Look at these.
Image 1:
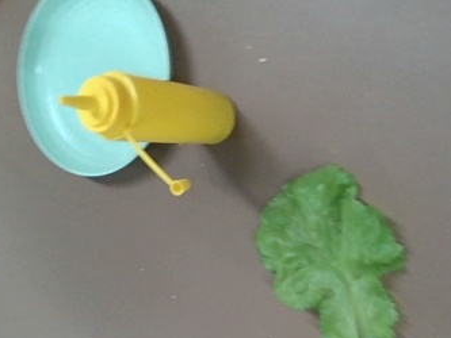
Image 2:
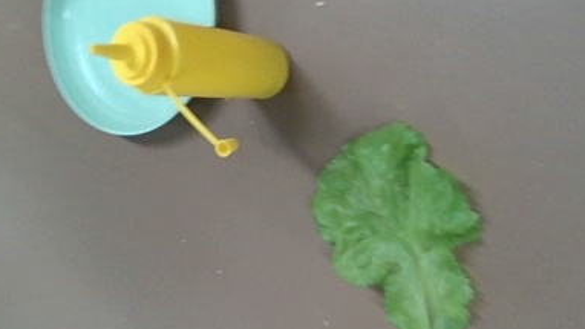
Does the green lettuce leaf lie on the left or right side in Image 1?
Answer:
right
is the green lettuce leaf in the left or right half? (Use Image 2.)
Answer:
right
